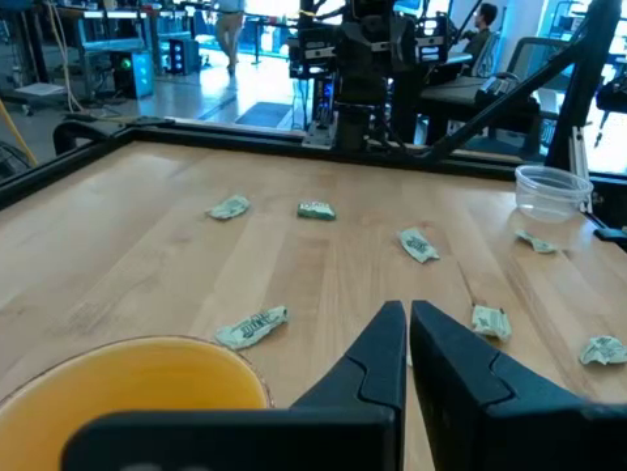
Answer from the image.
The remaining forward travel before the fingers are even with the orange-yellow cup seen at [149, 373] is 3 cm.
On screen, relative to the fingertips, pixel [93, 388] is lower.
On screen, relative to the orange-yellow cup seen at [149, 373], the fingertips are higher.
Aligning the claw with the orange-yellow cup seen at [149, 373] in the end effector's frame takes 9 cm left and 5 cm down.
